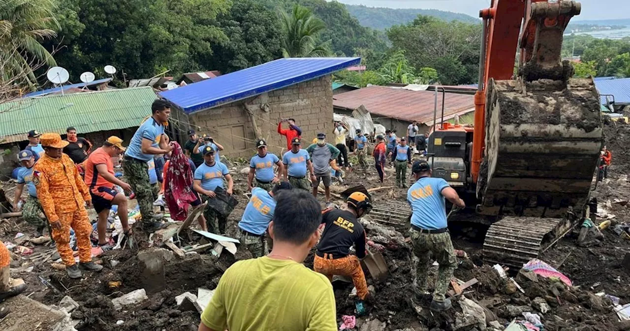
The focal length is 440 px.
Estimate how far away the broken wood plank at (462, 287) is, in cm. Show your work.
Endpoints: (450, 284), (478, 281)
Actual span ≈ 32.9 cm
Apparent span = √((478 − 450)² + (284 − 281)²) = 28 px
Depth = focal length × actual span / apparent span = 440 × 32.9 / 28 = 517.0 cm
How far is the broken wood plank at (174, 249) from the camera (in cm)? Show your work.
Endpoints: (165, 241), (184, 256)
Actual span ≈ 30.6 cm
Apparent span = √((184 − 165)² + (256 − 241)²) = 24 px
Depth = focal length × actual span / apparent span = 440 × 30.6 / 24 = 561.0 cm
